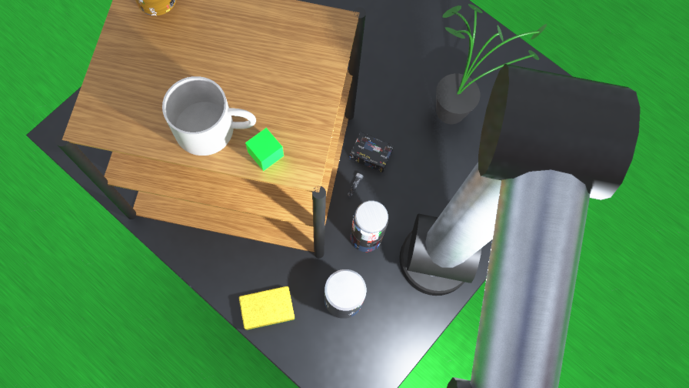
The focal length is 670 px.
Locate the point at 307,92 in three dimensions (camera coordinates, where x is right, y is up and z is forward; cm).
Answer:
(-5.6, 15.1, 100.8)

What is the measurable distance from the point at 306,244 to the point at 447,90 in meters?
0.419

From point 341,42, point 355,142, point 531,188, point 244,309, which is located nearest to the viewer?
point 531,188

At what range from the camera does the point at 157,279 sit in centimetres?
201.5

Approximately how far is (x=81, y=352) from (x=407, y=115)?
3.948 feet

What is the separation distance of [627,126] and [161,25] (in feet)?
2.370

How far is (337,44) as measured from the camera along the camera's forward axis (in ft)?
3.399

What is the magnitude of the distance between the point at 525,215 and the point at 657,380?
5.406ft

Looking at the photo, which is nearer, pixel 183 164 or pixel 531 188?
pixel 531 188

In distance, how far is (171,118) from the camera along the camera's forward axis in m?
0.954

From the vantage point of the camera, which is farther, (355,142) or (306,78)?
(355,142)

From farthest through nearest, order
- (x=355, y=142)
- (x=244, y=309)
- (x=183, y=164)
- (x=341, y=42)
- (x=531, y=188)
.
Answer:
(x=355, y=142) → (x=244, y=309) → (x=341, y=42) → (x=183, y=164) → (x=531, y=188)

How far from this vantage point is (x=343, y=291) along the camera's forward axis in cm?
119.2

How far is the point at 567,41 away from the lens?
2320 mm

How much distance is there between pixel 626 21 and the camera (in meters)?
2.353

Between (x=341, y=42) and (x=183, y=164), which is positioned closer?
(x=183, y=164)

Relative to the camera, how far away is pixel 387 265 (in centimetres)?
132.1

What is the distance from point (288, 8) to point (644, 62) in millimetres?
1683

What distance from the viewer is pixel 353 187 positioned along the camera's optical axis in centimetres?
135.6

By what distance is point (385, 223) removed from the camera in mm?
1192

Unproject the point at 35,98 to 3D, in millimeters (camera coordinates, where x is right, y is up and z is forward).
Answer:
(-1001, 310, 2183)

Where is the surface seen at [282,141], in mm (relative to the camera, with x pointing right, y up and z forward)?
(-90, 77, 983)

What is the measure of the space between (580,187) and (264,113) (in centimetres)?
52.3
